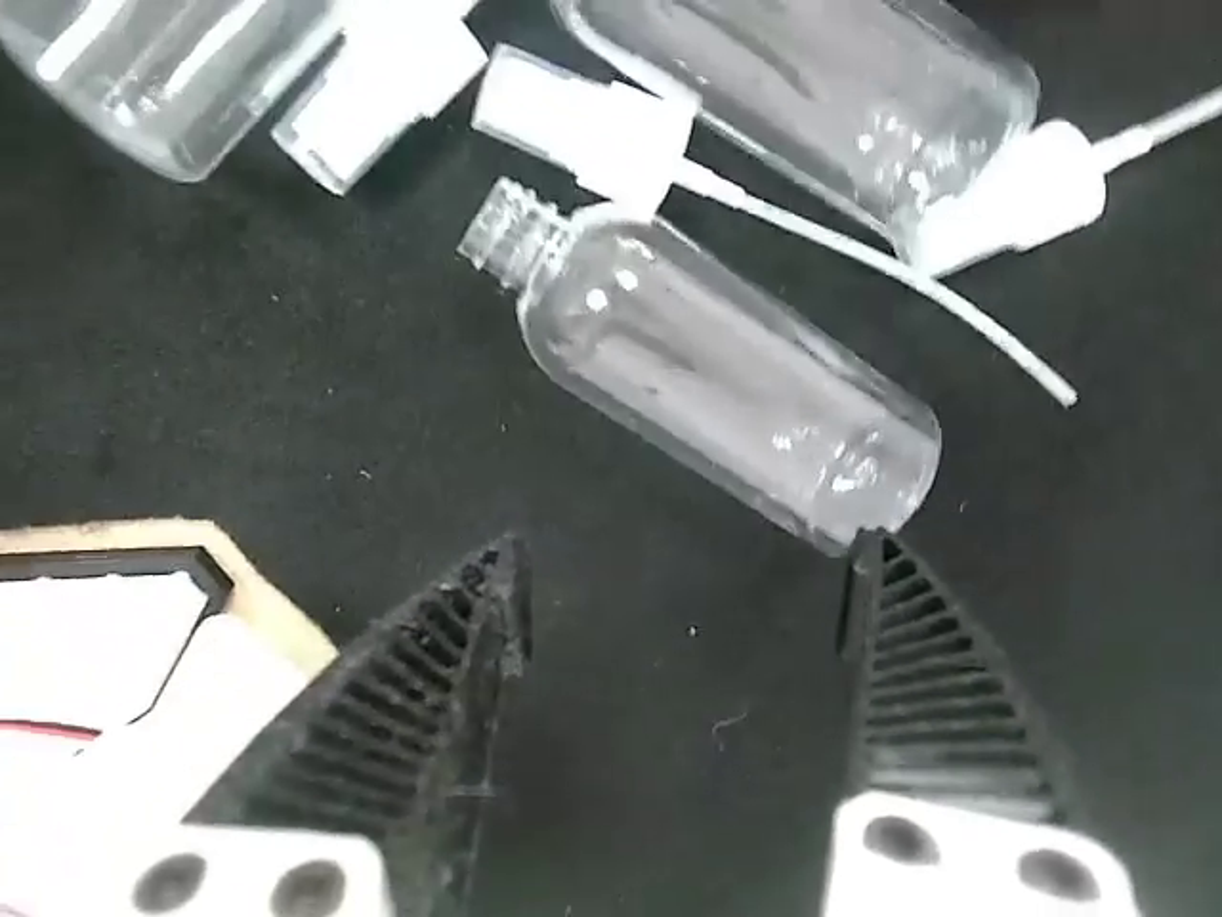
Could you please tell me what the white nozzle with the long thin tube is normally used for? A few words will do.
Spraying or pumping out liquid
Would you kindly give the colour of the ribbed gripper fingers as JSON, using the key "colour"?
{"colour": "black"}
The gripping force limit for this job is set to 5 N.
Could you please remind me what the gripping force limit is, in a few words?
5 N
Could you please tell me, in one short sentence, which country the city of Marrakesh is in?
Marrakesh is in Morocco.
Check the length of the item at (726, 373). [centimetres]
It measures roughly 12.0 cm.
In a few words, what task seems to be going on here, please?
Picking up or assembling bottles
